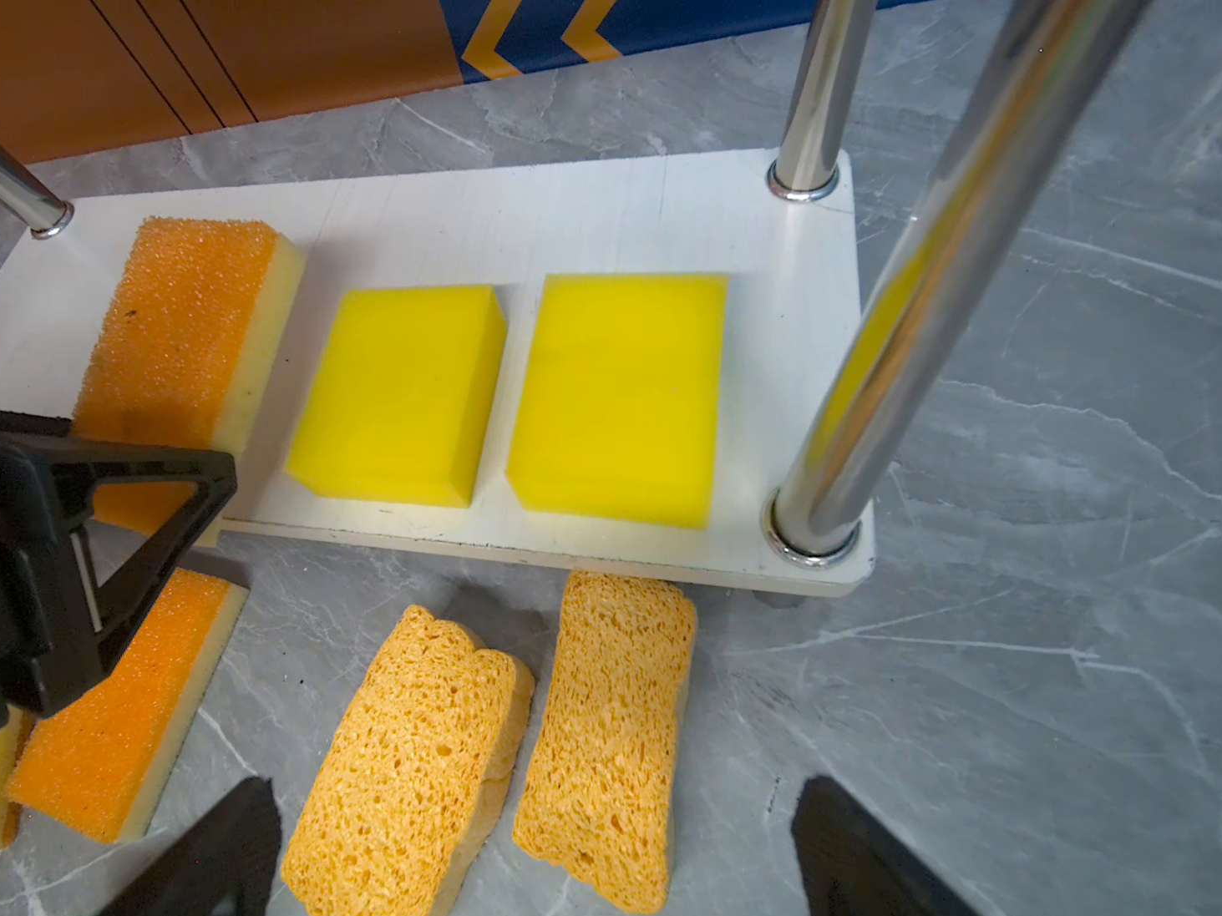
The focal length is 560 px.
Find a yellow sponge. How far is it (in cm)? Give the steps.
Location: (615, 440)
Edge pixels: (605, 517), (632, 275)
Span in pixels = sqrt((632 - 605)^2 + (517 - 275)^2) = 244 px
Actual span: about 8.8 cm
Distance from the camera = focal length * actual span / span in pixels = 560 * 8.8 / 244 = 20.2 cm
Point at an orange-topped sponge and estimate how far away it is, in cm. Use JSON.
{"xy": [180, 363], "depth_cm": 20.7}
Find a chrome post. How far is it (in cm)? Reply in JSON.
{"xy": [1060, 39], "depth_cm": 6.3}
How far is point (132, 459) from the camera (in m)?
0.163
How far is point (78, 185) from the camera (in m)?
0.510
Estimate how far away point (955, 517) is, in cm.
24.8
